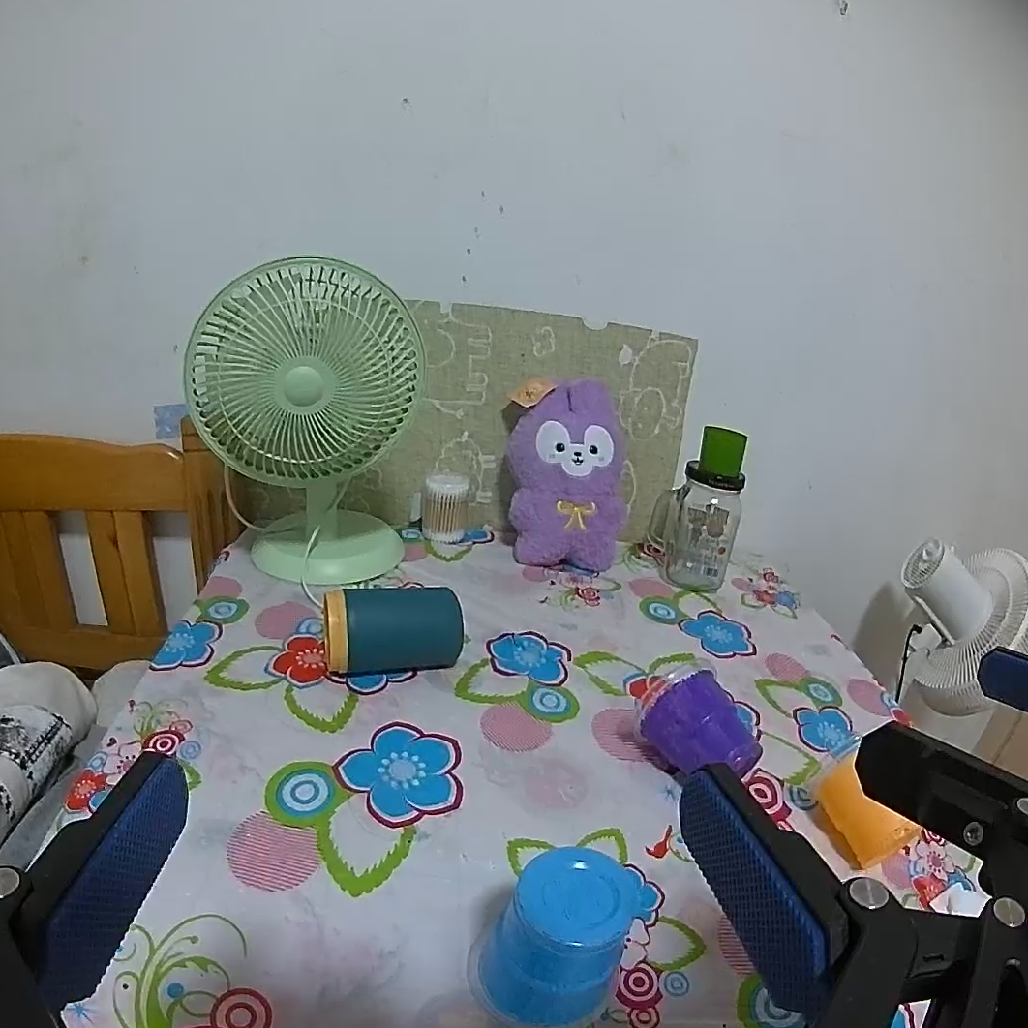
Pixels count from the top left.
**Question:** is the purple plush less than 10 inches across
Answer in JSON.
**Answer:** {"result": true}

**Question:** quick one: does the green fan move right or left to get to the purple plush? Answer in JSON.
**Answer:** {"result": "right"}

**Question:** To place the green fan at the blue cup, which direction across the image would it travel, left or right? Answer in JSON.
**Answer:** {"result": "right"}

